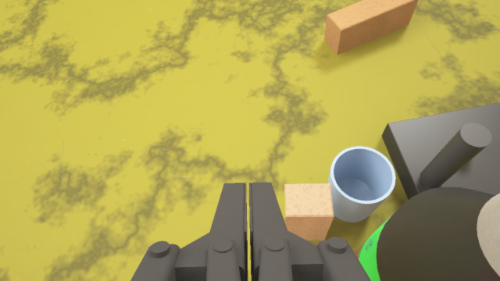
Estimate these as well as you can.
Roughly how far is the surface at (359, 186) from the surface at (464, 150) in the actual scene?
about 8.3 centimetres
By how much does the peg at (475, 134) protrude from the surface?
about 6.3 centimetres
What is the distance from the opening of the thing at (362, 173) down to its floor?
about 4.7 centimetres
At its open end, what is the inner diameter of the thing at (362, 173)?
about 3.6 centimetres
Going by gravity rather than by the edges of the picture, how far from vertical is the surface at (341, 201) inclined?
about 1°
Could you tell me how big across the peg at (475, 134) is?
about 1.5 centimetres
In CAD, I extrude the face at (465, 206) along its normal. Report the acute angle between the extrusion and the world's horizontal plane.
about 27°
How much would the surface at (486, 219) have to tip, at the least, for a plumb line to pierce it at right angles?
about 90°
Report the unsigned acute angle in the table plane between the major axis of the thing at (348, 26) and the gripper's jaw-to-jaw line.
about 22°
